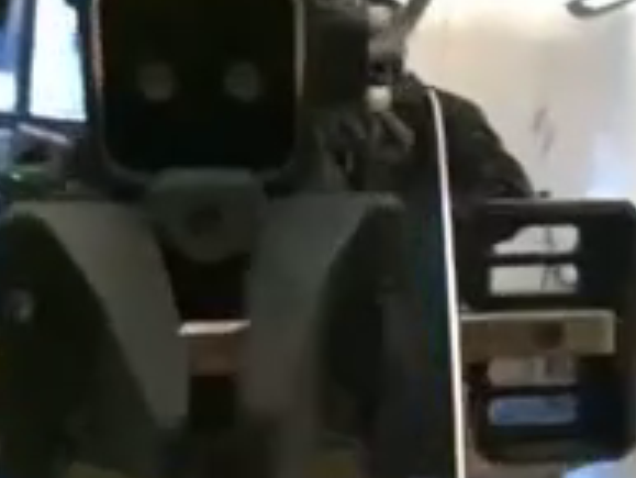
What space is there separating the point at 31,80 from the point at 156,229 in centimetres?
428.8

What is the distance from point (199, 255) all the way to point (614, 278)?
0.288ft

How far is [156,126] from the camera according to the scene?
233mm

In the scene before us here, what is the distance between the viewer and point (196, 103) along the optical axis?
23.2 cm

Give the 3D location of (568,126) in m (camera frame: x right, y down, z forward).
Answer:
(1.140, -0.501, 4.883)

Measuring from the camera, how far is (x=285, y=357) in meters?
0.180

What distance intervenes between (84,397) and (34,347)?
0.047ft

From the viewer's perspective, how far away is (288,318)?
186 millimetres

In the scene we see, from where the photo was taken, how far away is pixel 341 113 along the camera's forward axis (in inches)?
9.43

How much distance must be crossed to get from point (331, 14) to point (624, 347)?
0.095 meters

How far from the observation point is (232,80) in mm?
231

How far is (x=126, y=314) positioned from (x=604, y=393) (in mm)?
108

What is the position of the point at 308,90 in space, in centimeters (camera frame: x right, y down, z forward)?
(-0.2, -3.1, 23.3)

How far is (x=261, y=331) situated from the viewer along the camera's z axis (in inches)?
7.28

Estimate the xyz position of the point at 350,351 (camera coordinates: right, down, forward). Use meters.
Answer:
(0.006, 0.021, 0.199)

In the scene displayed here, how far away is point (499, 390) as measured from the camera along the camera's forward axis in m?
0.229

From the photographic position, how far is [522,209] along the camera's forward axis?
228 mm
